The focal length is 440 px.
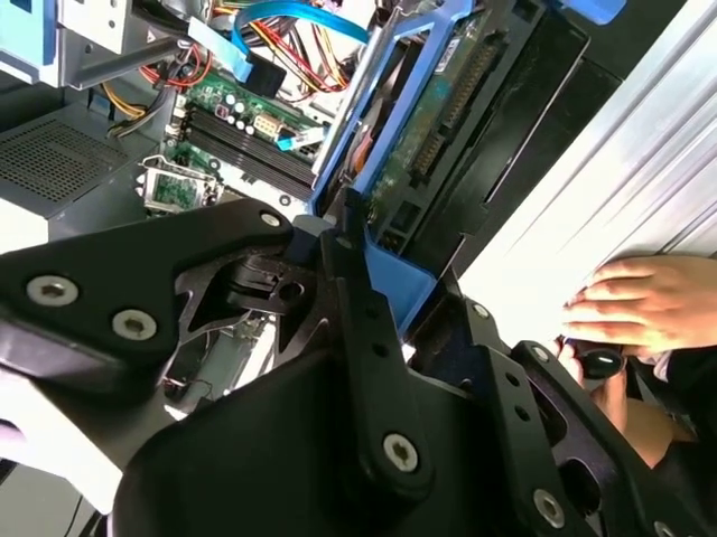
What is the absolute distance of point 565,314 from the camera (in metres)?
0.45

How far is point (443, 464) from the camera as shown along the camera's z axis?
75mm

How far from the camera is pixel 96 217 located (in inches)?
14.81

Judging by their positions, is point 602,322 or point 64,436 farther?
point 602,322

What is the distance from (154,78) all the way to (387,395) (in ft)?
1.17

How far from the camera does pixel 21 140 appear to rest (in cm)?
35.1

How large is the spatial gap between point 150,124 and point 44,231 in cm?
15.0

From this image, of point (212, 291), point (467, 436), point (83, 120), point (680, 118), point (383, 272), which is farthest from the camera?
point (83, 120)

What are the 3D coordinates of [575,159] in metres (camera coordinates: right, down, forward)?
(0.185, -0.091, 0.374)

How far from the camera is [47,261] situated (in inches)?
2.73

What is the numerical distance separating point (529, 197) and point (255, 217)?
0.35m

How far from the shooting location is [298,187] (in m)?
0.41

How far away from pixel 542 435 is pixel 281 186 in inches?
14.30

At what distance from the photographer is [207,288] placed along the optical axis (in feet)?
0.34

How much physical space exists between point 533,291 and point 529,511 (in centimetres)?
42.7

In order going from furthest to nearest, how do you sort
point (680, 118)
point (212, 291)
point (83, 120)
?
1. point (83, 120)
2. point (680, 118)
3. point (212, 291)

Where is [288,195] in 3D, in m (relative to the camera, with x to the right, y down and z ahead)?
(-0.066, -0.068, 0.425)

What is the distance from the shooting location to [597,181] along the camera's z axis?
0.38 meters

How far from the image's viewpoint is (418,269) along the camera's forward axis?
131 mm

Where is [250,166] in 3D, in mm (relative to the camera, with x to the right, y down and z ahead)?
(-98, -93, 407)

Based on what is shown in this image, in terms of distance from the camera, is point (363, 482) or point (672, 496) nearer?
point (363, 482)

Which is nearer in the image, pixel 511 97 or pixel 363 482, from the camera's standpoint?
pixel 363 482

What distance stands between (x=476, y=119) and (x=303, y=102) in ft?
0.92
